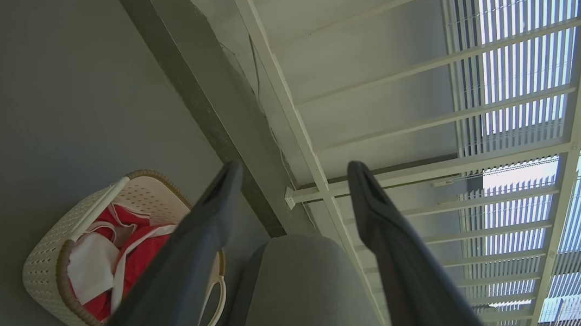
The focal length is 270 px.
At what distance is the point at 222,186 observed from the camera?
0.09 meters

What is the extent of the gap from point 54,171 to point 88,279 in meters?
0.18

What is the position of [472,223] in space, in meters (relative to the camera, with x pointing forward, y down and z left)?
(1.114, 0.255, -0.759)

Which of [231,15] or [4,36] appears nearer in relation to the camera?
[4,36]

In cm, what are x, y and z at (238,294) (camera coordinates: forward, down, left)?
(72.0, 35.8, 14.0)

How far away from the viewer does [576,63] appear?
71.7 cm

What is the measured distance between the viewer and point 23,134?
0.38 meters

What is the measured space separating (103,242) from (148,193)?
0.10 metres

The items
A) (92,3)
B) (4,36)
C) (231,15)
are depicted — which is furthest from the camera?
(231,15)

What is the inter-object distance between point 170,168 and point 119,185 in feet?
0.98

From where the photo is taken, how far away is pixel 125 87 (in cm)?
57.4

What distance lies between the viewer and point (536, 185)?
0.98 meters

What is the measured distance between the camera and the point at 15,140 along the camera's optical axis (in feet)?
1.21

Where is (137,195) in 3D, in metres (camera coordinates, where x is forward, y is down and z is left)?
(0.468, 0.059, 0.276)

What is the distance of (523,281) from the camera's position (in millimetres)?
1219

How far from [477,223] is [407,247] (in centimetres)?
130.5

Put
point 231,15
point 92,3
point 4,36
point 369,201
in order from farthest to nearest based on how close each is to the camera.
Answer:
point 231,15
point 92,3
point 4,36
point 369,201

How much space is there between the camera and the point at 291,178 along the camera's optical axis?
124.2cm

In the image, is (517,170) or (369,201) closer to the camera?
(369,201)

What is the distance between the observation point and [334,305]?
0.61m

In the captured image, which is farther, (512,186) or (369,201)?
(512,186)

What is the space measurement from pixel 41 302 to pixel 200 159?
48.4 centimetres

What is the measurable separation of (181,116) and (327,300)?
60.5 centimetres
